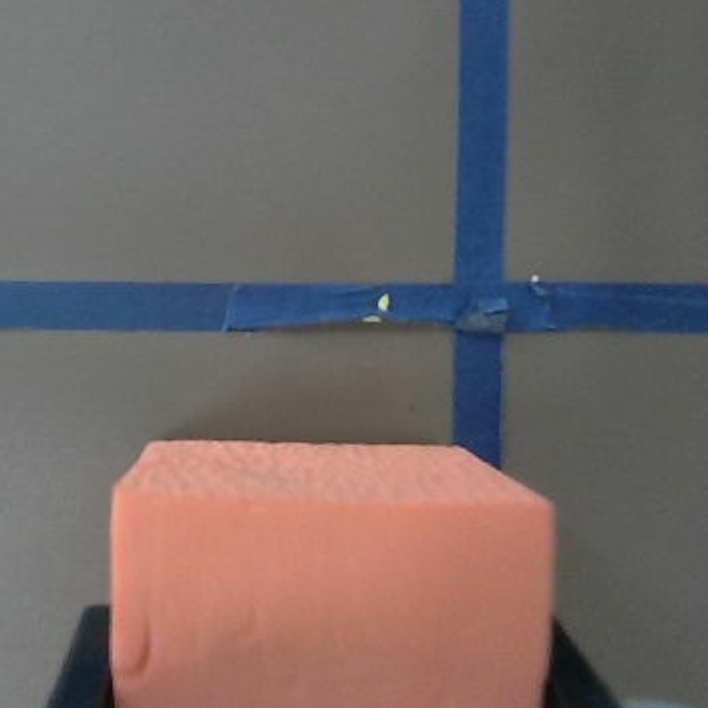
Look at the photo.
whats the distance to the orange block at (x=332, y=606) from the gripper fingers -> 0.036 m
